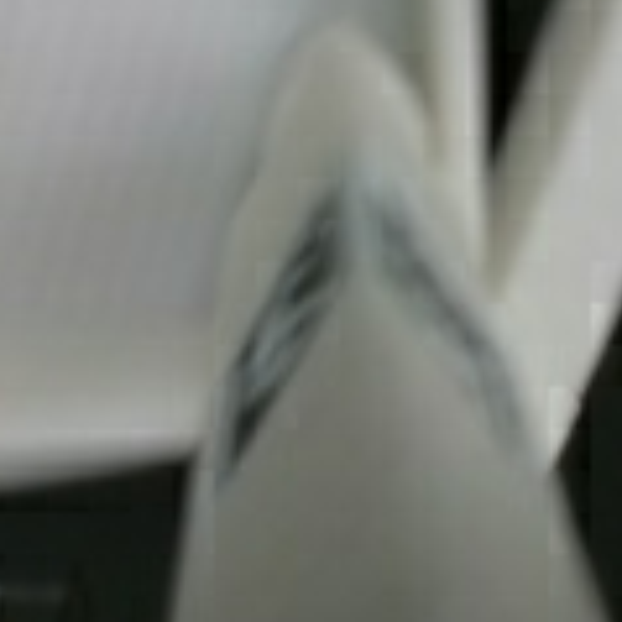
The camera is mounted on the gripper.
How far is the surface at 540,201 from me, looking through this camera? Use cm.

15.6

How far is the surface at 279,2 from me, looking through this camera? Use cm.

17.1

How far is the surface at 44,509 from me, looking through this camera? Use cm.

18.7

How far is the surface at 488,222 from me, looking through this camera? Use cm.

16.5

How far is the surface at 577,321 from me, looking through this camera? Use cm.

15.9

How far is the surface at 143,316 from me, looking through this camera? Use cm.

18.1

